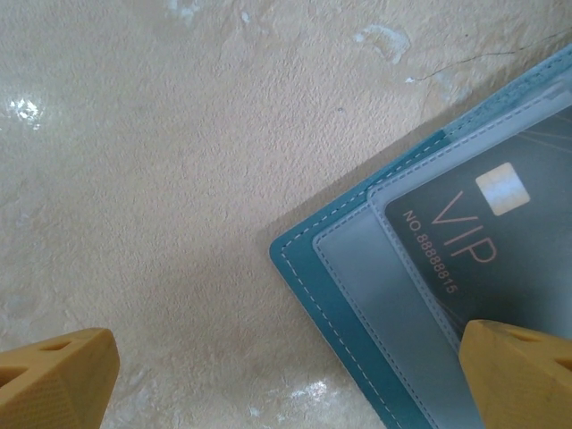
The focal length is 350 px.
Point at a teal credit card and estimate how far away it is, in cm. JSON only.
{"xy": [456, 236], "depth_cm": 9.0}
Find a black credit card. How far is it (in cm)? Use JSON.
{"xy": [483, 230], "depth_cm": 8.8}
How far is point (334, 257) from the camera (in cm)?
10.0
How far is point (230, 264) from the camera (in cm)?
10.7
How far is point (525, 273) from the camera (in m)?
0.087
